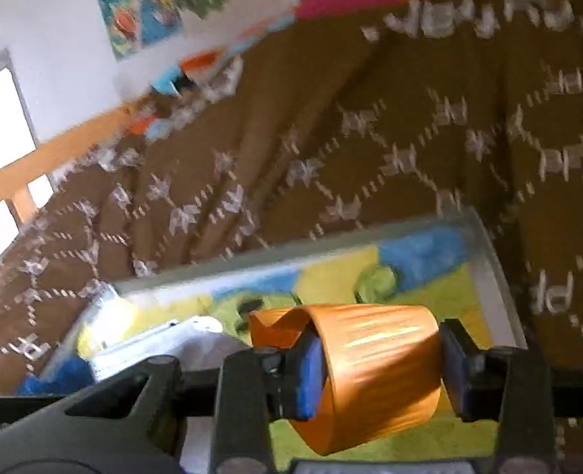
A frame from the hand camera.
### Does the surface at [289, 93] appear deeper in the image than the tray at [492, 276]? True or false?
True

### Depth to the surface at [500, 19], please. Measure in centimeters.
Approximately 46.9 centimeters

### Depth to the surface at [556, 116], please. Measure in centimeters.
Approximately 33.1 centimeters

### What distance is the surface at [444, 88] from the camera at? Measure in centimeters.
Approximately 45.5 centimeters

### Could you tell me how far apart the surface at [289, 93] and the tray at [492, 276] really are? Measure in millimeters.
Approximately 333 millimeters

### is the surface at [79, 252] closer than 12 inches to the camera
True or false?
False

